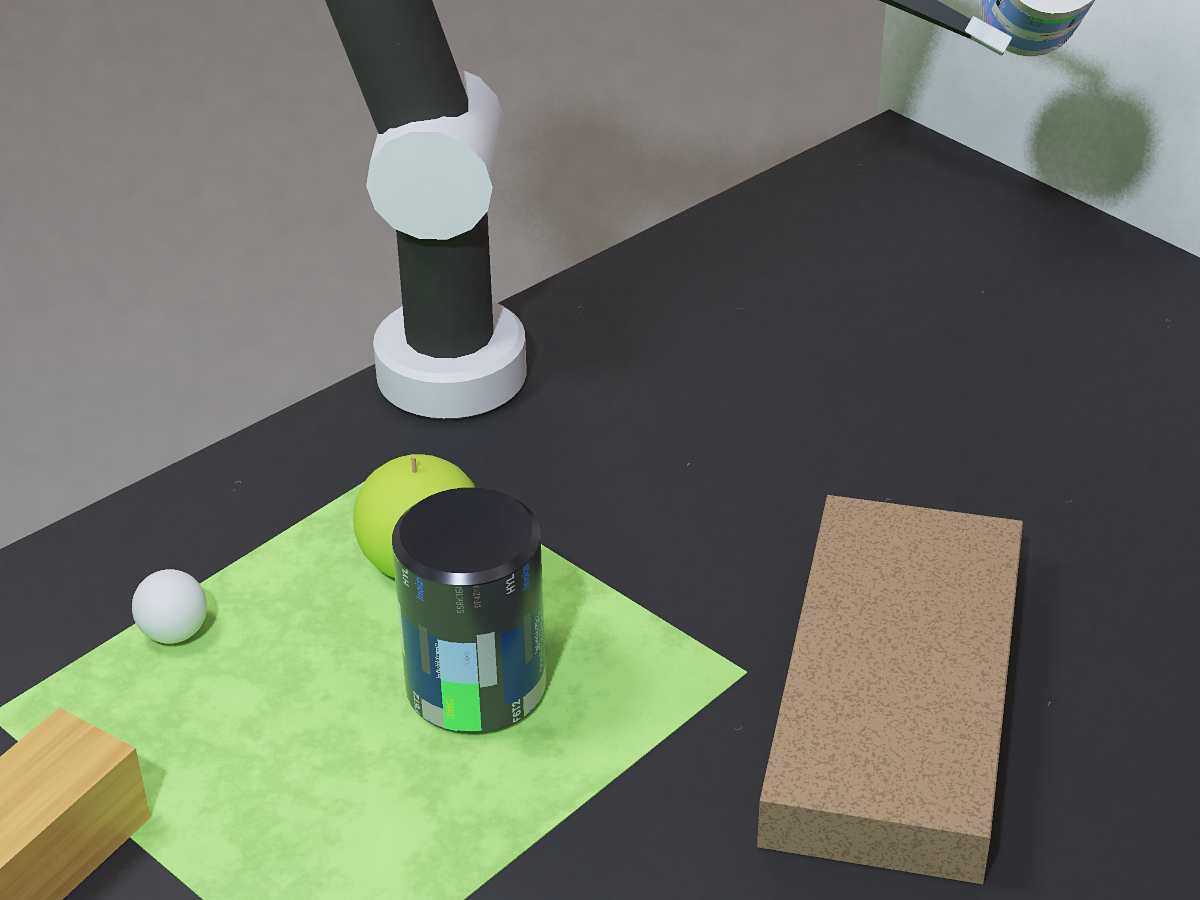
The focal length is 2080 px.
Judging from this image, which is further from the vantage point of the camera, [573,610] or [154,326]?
[154,326]

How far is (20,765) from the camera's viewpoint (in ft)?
3.250

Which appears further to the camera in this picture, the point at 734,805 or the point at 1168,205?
the point at 1168,205

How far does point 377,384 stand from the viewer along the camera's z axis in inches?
51.74

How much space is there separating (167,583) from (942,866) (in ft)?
1.411

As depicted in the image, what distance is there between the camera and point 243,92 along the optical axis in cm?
294.6

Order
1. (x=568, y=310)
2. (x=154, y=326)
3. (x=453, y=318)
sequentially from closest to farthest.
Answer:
(x=453, y=318) < (x=568, y=310) < (x=154, y=326)

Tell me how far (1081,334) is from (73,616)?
65.8 centimetres

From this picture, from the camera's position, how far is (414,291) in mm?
1252

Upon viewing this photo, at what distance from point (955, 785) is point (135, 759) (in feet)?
1.294

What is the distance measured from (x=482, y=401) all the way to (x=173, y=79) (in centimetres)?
185.4

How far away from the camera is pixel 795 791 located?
3.260 ft

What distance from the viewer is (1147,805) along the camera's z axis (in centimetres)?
103.0

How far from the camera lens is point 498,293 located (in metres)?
2.538

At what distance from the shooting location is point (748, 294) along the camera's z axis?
1.390 meters

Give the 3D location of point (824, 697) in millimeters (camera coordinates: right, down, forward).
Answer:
(113, 124, 1043)

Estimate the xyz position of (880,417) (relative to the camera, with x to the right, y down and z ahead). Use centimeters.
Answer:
(17.3, -2.0, 128.2)
